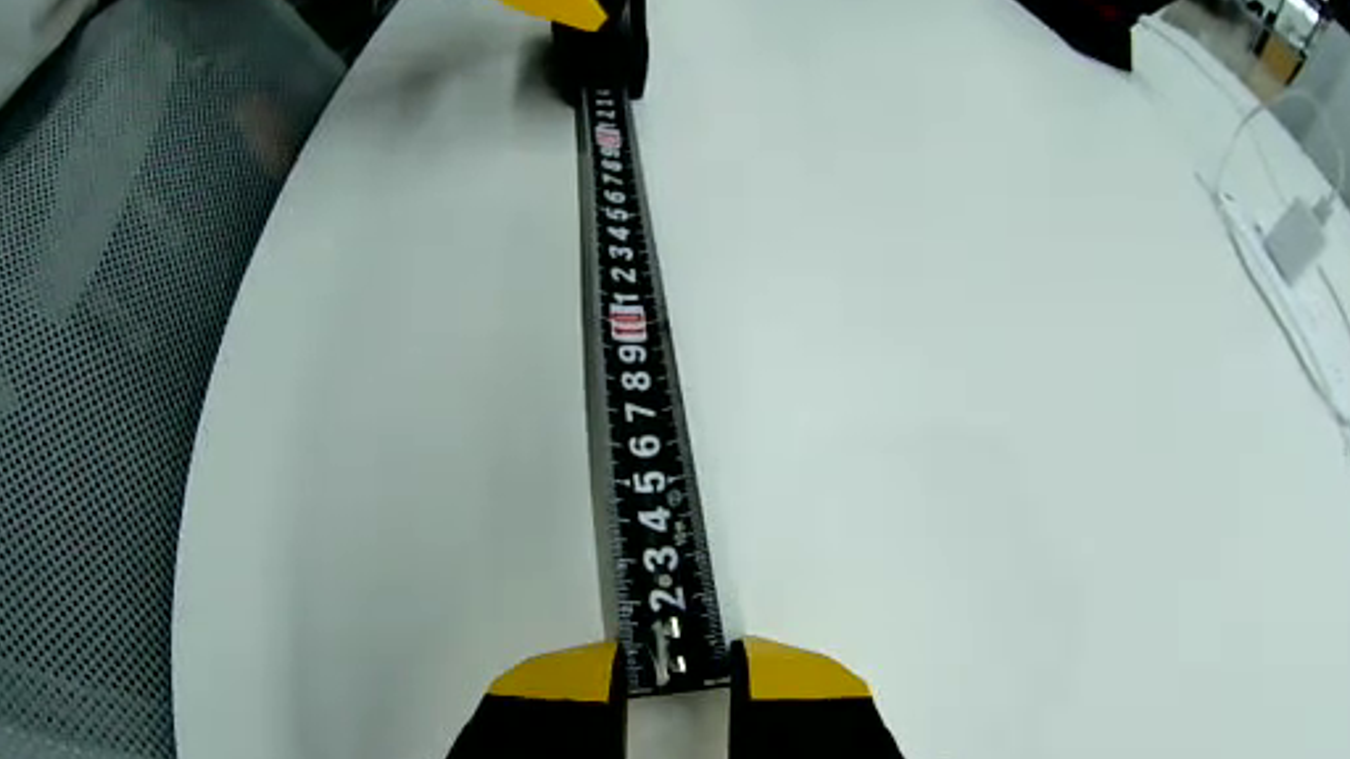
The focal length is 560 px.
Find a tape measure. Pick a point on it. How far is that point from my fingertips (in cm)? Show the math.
Where the fingertips would meet: at (697, 619), depth ≈ 12.5 cm
Tape measure: at (668, 636), depth ≈ 11.4 cm
Ahead = object depth - fingertip depth = 11.4 - 12.5 = -1.1 cm
Right of the fingertips ≈ -0.7 cm
Down from the fingertips ≈ -0.2 cm
Total distance = √(ahead² + right² + down²) = √((-1.1)² + (-0.7)² + (-0.2)²) = 1.3 cm
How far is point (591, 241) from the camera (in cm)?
18.8
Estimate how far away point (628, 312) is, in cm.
17.1
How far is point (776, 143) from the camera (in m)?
0.225
